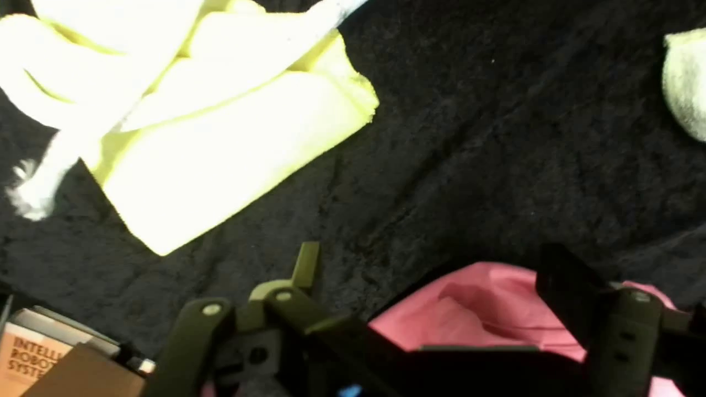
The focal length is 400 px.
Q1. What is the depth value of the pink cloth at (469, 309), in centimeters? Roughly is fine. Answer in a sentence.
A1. The camera is 24 centimetres from the pink cloth at (469, 309).

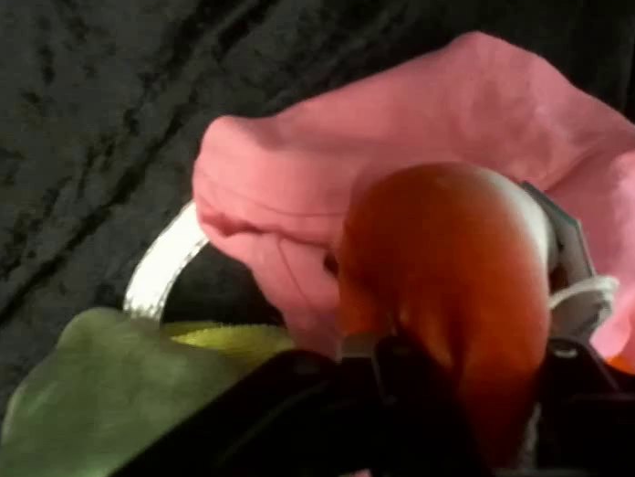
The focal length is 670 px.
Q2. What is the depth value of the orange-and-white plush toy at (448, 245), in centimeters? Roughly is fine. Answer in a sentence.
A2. The camera is 13 centimetres from the orange-and-white plush toy at (448, 245).

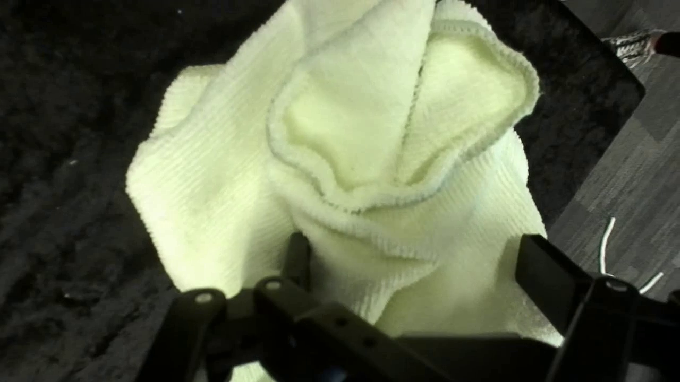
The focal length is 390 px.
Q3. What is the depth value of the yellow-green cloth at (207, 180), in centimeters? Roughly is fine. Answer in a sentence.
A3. The camera is 15 centimetres from the yellow-green cloth at (207, 180).

